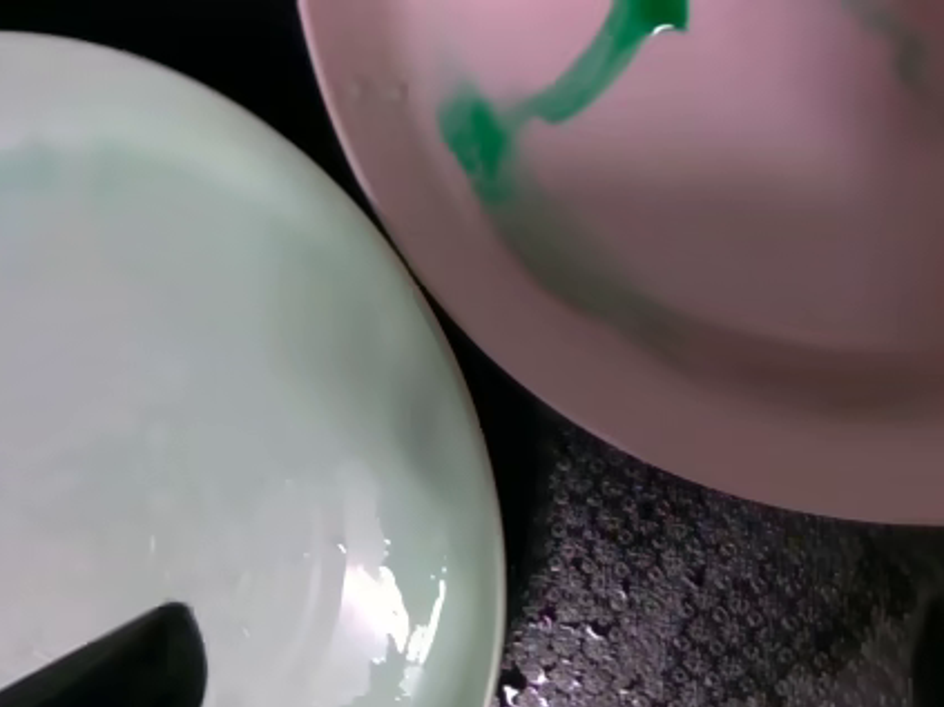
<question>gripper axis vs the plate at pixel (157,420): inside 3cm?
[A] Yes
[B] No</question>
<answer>B</answer>
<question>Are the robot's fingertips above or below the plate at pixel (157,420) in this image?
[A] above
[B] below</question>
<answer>B</answer>
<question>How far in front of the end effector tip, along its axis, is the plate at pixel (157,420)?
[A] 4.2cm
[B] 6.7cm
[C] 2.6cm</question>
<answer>B</answer>
